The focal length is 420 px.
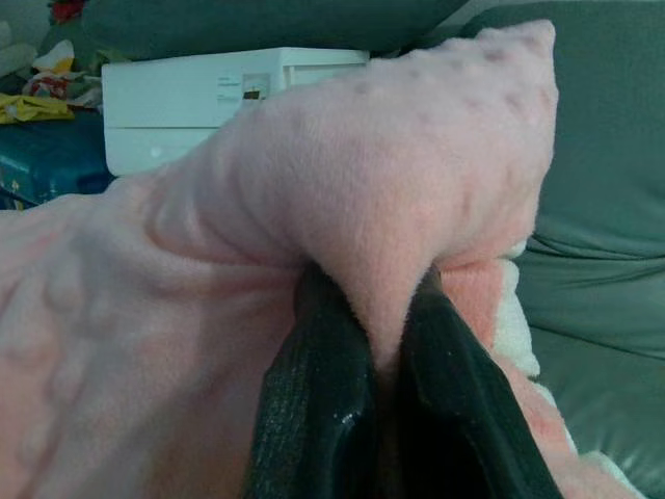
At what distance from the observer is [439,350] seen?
0.207ft

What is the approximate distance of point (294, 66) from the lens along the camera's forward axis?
63.3cm

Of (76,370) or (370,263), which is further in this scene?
(76,370)

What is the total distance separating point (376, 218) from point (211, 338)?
5.7 cm

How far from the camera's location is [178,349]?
0.333 feet

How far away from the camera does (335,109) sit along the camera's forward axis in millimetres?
86

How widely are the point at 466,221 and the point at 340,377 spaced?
0.04m

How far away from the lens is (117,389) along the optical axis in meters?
0.10

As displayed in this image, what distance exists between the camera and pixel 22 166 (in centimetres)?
76.0

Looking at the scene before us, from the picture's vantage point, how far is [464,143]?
0.09 metres

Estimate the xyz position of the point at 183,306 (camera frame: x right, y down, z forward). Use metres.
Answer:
(-0.037, 0.015, 0.106)

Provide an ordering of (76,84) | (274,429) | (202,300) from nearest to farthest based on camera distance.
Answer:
(274,429) < (202,300) < (76,84)

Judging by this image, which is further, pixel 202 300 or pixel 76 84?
pixel 76 84

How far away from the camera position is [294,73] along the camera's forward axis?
63.6cm

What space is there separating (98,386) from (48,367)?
0.03 m

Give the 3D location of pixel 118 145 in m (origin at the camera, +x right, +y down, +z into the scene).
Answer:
(-0.378, -0.179, 0.747)

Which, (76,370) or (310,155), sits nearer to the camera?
(310,155)

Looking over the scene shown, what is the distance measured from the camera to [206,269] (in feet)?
0.34

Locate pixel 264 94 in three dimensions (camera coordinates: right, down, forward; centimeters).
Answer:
(-9.8, -22.0, 61.2)

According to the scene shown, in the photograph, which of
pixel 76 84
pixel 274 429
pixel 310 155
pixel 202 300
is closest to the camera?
pixel 274 429

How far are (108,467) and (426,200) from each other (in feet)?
0.29

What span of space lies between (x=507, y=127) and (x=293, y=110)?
0.05 metres

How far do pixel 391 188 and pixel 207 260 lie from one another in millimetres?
57
